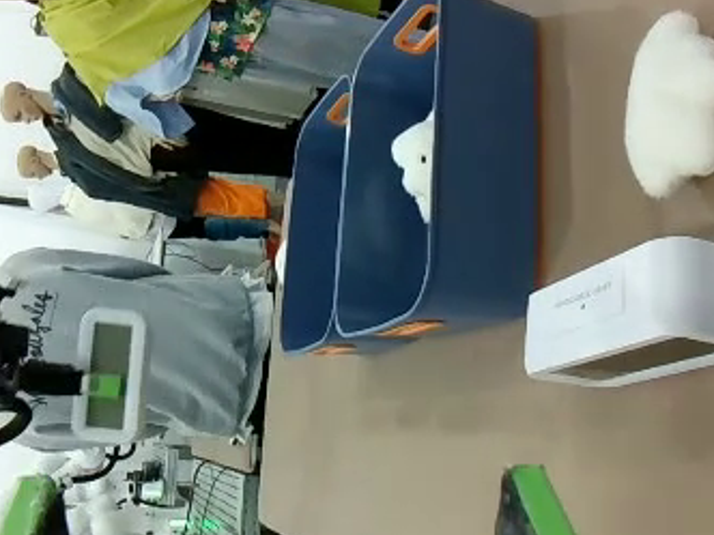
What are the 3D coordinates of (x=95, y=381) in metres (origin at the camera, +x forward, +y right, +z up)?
(0.756, -0.265, -0.116)

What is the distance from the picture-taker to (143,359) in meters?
0.778

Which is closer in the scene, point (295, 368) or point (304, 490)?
point (304, 490)

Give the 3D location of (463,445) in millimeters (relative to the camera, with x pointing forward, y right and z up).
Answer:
(642, 90, -150)

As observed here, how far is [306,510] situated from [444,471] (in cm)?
40.3

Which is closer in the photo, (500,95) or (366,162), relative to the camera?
(500,95)

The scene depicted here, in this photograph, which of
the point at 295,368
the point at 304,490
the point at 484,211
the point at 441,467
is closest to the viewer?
the point at 484,211

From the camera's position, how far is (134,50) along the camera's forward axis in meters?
2.121

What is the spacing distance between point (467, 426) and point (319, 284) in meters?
0.317

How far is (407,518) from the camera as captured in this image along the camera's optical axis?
72.0cm

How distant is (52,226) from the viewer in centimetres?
469.8

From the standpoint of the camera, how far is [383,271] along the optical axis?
0.722 m

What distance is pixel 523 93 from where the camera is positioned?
58.4 cm

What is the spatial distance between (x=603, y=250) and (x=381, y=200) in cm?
27.9

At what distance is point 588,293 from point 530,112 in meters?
0.235

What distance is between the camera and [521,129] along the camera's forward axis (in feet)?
1.891

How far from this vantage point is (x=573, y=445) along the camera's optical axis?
49.6cm

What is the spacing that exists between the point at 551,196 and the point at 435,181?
0.095 meters

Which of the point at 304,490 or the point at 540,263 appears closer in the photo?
the point at 540,263

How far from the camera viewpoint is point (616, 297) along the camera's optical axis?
0.366 m

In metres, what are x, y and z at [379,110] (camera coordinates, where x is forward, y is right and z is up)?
(0.749, 0.022, 0.153)

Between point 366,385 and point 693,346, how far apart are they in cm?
55.6

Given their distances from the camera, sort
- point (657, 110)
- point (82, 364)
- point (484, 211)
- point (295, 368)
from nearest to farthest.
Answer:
point (657, 110), point (484, 211), point (82, 364), point (295, 368)
